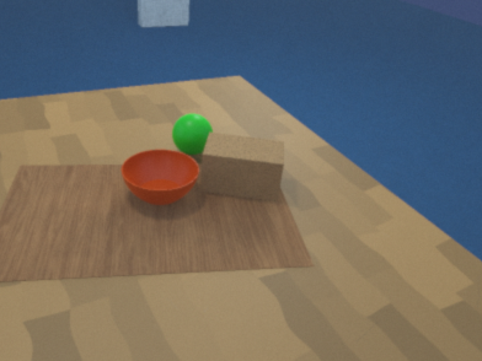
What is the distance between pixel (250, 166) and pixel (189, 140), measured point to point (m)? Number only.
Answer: 0.135
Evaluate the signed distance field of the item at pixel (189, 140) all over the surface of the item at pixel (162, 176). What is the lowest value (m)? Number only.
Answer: 0.046
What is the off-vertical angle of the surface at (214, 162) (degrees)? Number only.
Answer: 1
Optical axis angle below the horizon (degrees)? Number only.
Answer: 33
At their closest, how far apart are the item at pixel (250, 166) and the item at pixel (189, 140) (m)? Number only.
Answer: 0.023
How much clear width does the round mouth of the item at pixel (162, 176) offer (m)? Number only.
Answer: 0.111
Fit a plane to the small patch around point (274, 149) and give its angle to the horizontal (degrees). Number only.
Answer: 0
